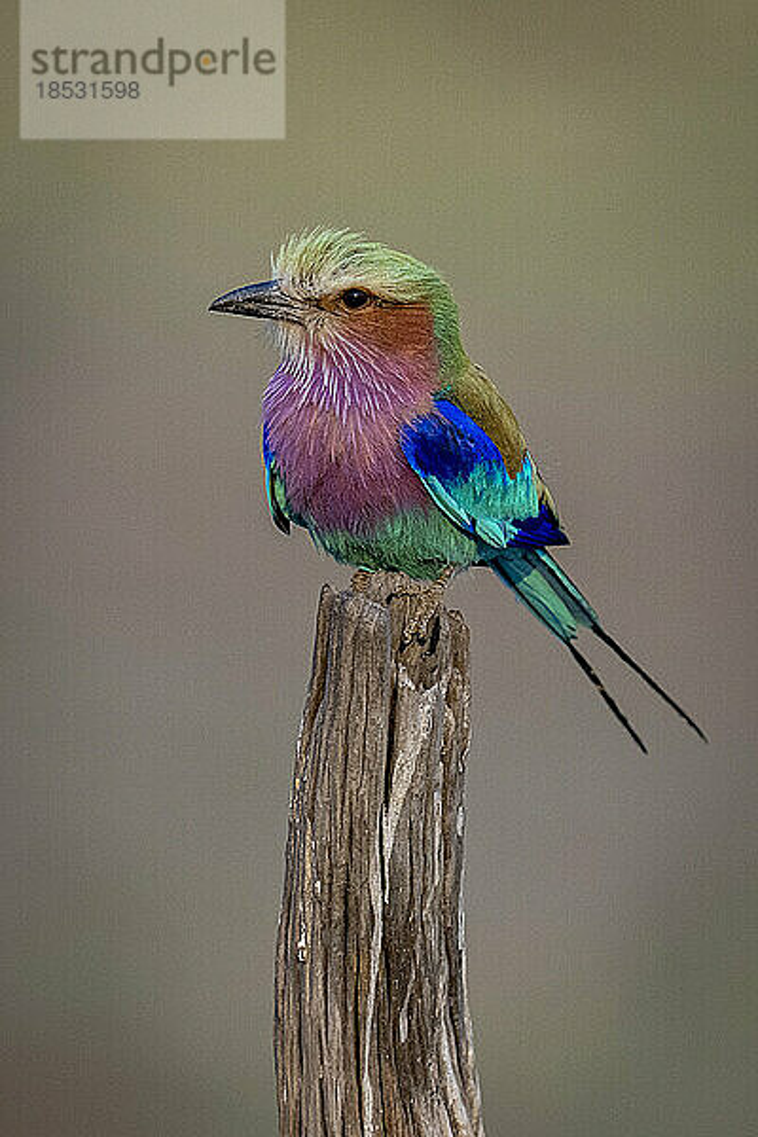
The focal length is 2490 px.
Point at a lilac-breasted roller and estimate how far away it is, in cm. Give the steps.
Pixel: (404, 433)
Edge pixels: (275, 258), (643, 747)
Size in pixels = sqrt((643 - 275)^2 + (747 - 258)^2) = 612 px
True size: about 27.0 cm
Depth = focal length * true size / size in pixels = 2490 * 27.0 / 612 = 109.9 cm
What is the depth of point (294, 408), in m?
1.10
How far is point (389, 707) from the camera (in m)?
1.01
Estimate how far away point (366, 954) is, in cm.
101.4
